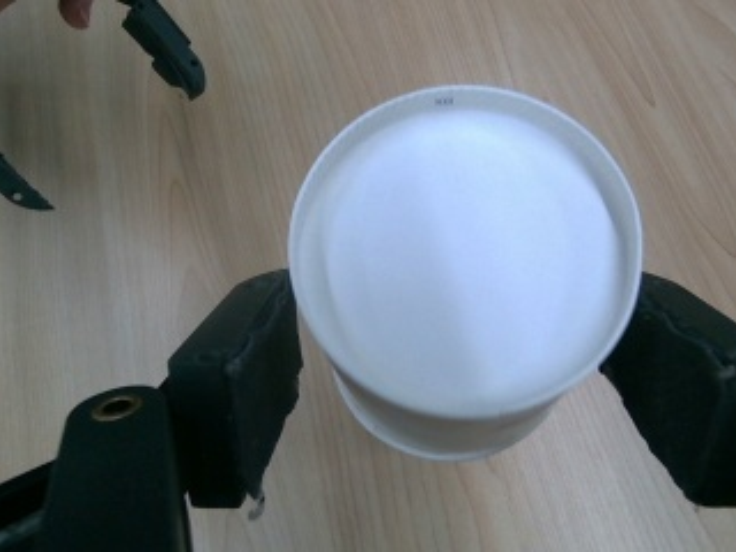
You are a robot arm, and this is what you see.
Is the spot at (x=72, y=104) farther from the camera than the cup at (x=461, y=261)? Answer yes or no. yes
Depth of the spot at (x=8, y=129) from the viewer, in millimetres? 335 mm
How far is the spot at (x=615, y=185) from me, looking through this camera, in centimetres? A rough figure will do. 8 cm
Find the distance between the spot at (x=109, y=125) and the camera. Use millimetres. 326 mm
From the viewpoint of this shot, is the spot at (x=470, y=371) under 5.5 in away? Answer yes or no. yes
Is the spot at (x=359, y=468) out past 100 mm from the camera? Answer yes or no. yes
